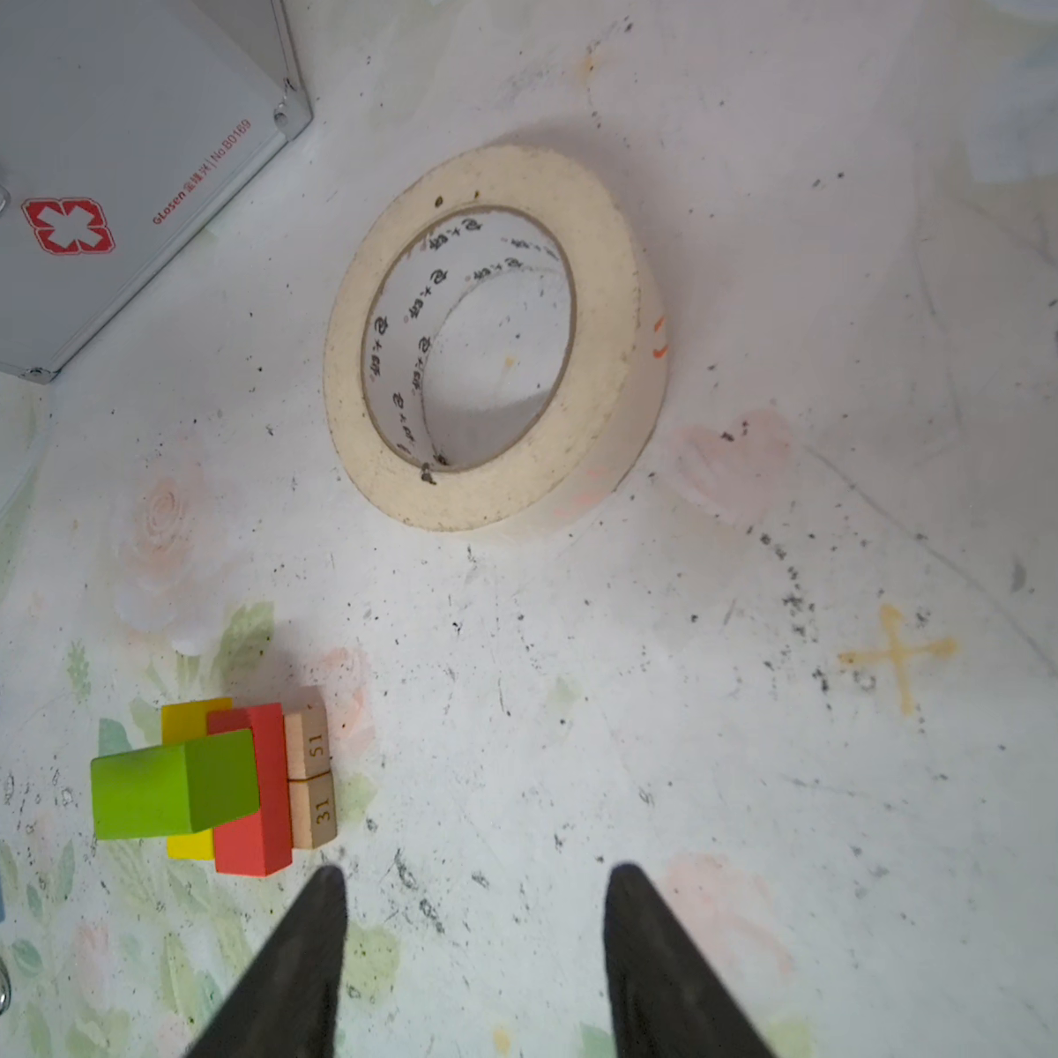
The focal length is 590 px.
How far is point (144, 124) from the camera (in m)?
0.262
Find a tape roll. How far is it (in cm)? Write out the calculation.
Pixel: (511, 222)
Edge pixels: (496, 146), (496, 525)
Size in pixels = 525 - 146 = 379 px
Physical size: about 11.3 cm
Distance from the camera = focal length * physical size / size in pixels = 590 * 11.3 / 379 = 17.6 cm
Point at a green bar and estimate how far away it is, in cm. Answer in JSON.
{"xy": [182, 787], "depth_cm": 20.6}
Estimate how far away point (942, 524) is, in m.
0.155
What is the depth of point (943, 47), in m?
0.162
